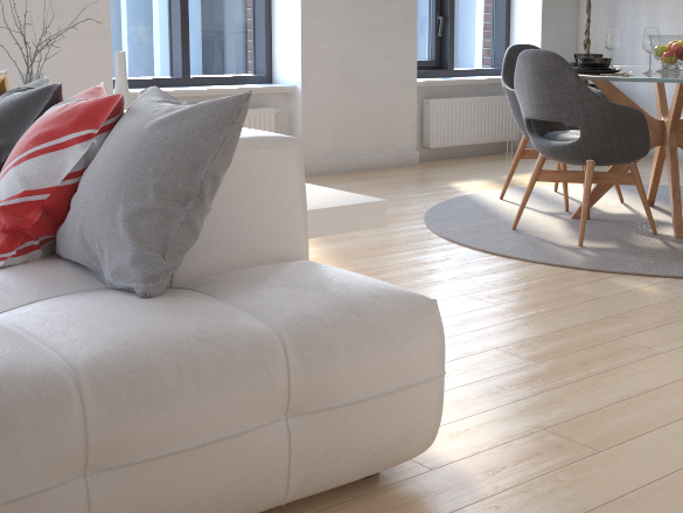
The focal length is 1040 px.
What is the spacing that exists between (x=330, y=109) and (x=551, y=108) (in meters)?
2.51

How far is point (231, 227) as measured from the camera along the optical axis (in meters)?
2.50

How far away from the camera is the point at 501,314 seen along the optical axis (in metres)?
3.61

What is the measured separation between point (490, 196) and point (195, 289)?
12.8ft

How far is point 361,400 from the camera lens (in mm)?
2150

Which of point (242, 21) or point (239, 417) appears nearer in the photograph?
point (239, 417)

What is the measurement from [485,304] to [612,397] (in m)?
0.99

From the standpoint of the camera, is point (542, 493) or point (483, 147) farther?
point (483, 147)

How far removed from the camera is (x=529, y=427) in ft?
8.57

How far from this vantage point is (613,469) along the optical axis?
7.74 feet

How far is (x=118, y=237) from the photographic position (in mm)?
2226

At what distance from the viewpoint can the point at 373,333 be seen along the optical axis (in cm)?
216

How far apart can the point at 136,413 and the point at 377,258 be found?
2685 mm

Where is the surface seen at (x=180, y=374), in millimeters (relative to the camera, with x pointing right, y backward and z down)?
(-288, -1906, 211)

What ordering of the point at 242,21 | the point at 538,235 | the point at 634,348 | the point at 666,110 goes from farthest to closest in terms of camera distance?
the point at 242,21 → the point at 666,110 → the point at 538,235 → the point at 634,348

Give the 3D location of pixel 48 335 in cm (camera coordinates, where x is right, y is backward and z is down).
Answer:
(-54, -197, 14)

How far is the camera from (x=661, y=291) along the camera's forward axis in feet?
12.8

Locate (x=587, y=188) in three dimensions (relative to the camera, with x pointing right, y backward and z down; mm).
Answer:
(1128, -4672, -309)

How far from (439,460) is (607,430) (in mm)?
466

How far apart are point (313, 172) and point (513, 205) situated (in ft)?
5.44

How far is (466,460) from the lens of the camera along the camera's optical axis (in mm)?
2419

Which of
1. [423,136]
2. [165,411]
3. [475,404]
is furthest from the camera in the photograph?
[423,136]

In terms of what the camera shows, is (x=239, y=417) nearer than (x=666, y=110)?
Yes
